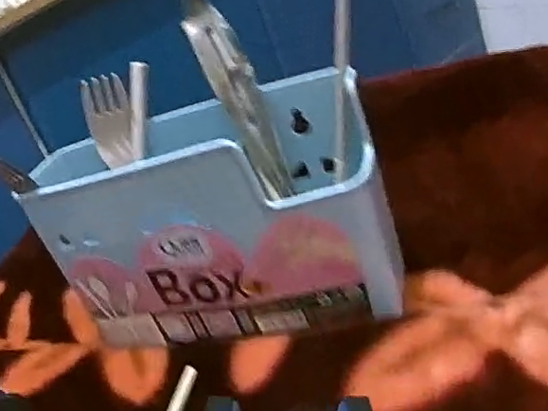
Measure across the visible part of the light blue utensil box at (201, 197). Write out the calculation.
Real size ≈ 12.8 cm
Endpoints: (179, 110), (238, 337)
Size in the image = √((238 - 179)² + (337 - 110)²) = 235 px
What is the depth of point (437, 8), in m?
1.330
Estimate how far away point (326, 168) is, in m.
0.310
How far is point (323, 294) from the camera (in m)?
0.287
